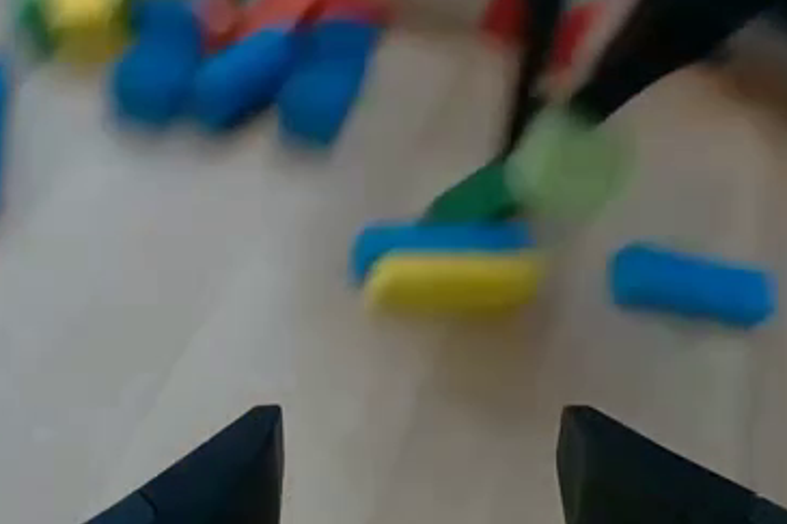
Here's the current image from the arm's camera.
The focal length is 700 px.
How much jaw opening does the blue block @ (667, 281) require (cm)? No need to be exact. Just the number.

3

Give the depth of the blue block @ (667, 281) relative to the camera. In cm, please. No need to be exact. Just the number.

33

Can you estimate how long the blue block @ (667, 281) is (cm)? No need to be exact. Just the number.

8

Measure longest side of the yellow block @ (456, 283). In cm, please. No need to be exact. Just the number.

8

